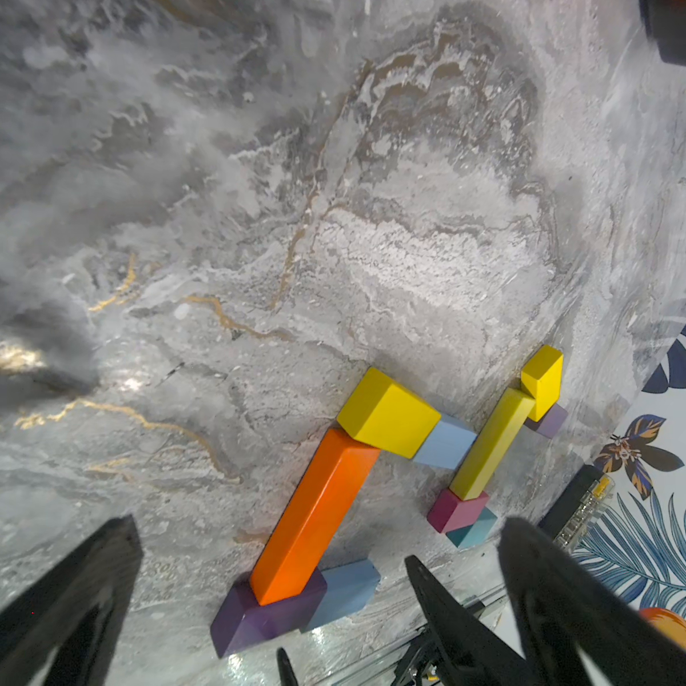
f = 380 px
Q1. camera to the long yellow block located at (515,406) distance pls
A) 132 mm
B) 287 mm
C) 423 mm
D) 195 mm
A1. B

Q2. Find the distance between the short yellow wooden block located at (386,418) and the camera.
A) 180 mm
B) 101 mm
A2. A

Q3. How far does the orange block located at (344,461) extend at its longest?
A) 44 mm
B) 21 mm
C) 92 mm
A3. C

